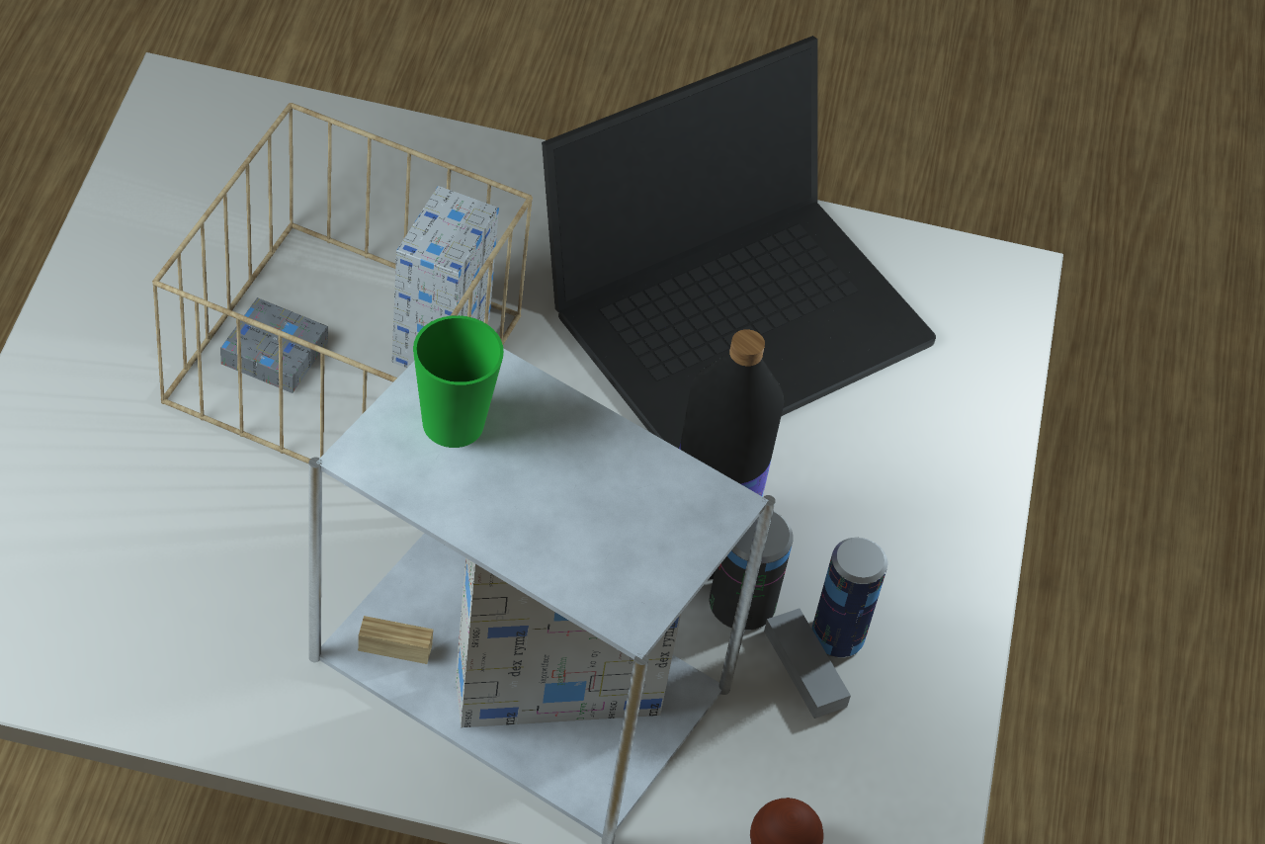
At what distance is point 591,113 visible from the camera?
4192mm

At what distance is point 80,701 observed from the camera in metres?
2.366

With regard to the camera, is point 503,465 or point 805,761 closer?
point 503,465

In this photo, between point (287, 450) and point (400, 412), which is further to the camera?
point (287, 450)

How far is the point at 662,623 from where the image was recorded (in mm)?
2117

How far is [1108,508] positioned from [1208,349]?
0.380m

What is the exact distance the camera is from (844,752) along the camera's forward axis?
241.4cm

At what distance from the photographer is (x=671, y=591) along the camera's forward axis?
2.138 m

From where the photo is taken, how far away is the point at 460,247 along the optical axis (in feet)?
8.299

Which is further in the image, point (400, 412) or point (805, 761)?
point (805, 761)

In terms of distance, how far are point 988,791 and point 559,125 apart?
2.002 m

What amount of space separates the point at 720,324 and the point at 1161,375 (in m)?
1.441

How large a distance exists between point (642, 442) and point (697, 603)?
31.9 cm

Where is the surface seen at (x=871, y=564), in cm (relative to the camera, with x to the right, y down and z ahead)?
(22.3, 13.3, 238.7)

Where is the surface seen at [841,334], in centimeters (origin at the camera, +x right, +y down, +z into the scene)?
(22.3, -9.3, 272.4)

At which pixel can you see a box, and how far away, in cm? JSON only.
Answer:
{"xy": [441, 266], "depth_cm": 251.2}

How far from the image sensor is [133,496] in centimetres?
251.6

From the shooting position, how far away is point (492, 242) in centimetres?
259.6
